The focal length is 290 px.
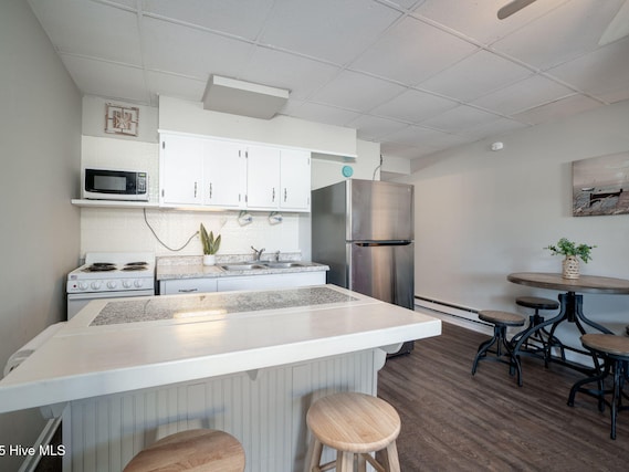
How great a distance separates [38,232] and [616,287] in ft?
13.0

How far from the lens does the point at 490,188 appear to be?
3796 mm

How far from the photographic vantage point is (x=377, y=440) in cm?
99

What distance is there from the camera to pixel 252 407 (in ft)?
4.02

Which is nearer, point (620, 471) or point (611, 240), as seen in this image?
point (620, 471)

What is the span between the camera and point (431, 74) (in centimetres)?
233

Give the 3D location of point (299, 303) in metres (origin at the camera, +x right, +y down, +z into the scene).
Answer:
(-0.07, 0.31, 1.33)

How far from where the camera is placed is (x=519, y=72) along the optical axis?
2284mm

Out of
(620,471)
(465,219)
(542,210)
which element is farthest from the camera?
(465,219)

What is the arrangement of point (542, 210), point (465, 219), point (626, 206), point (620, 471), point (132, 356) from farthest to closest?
1. point (465, 219)
2. point (542, 210)
3. point (626, 206)
4. point (620, 471)
5. point (132, 356)

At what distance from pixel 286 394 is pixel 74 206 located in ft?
8.32

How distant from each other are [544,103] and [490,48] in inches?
50.8

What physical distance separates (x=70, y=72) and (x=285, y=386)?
289cm

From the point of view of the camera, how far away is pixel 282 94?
2629mm

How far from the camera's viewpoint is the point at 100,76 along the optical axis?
2.42m

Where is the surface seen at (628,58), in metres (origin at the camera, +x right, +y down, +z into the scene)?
(2.24, -1.27, 2.05)

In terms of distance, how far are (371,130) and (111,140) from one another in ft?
9.21

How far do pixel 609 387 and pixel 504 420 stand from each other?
3.87ft

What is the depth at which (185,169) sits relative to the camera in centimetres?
281

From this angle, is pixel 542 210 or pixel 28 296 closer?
pixel 28 296

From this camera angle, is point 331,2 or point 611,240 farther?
point 611,240

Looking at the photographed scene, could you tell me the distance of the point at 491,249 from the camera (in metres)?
3.73

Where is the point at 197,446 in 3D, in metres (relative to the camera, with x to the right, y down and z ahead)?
(-0.39, 0.70, 0.97)
